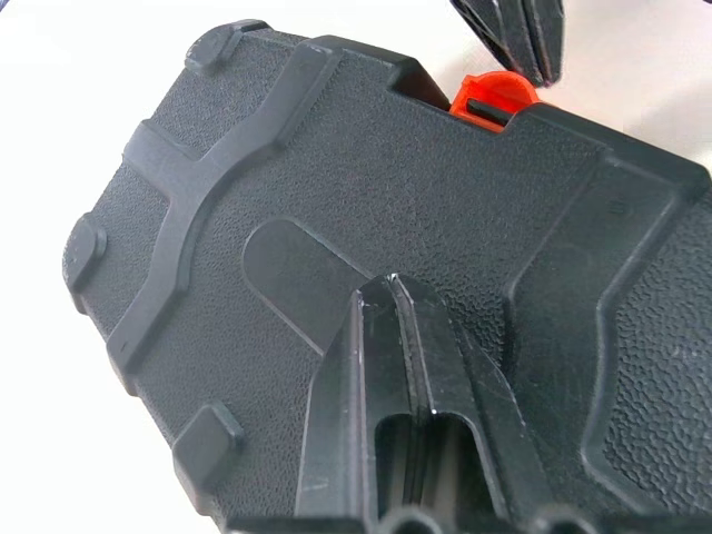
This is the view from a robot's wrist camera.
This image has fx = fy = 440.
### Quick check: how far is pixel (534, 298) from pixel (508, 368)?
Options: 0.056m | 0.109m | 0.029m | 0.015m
0.015m

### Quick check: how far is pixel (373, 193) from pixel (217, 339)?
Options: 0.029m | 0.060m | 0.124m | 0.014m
0.060m

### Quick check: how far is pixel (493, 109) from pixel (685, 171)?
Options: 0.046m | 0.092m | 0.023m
0.046m

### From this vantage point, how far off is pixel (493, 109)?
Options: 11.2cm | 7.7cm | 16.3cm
11.2cm

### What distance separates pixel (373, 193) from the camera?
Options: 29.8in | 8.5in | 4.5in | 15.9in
4.5in

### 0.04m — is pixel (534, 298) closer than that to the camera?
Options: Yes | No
No

